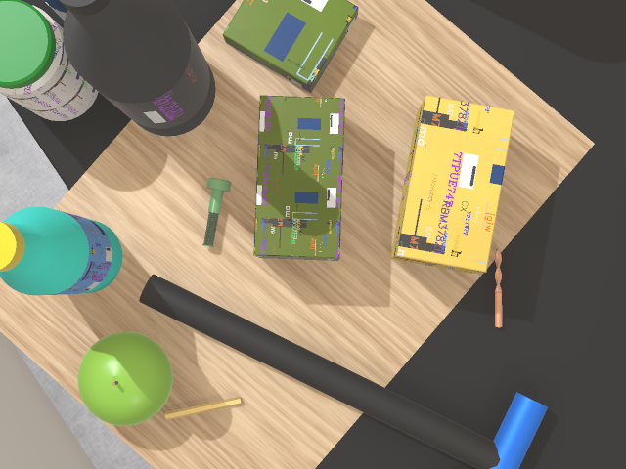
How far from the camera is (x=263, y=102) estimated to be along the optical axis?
0.745 m

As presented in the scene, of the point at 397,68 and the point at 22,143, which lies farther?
the point at 22,143

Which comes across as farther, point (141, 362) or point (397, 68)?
point (397, 68)

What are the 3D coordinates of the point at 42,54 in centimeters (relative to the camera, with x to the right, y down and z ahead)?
(-18.2, -12.2, 68.2)

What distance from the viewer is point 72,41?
24.15 inches

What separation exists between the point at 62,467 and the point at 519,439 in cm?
93.4

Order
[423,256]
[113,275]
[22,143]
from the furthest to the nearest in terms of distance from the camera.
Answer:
[22,143]
[113,275]
[423,256]

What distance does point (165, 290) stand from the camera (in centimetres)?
79.1

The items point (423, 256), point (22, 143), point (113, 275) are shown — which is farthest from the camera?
point (22, 143)

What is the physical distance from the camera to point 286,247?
739 millimetres

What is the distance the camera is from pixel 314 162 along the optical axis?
74.2 cm

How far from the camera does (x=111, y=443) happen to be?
1661 mm

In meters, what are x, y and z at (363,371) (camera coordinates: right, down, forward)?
(0.040, 0.110, 0.810)

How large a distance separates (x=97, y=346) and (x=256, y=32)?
0.895 feet

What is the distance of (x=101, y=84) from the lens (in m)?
0.631

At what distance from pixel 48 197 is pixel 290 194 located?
1.033 meters

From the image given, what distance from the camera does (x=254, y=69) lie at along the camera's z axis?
82.3cm

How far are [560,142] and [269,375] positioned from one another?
0.301 m

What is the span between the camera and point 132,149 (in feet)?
2.694

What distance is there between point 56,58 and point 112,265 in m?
0.171

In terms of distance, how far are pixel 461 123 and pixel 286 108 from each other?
0.129 m

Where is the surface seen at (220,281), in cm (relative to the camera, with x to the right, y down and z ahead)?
(-7.4, 3.8, 81.5)
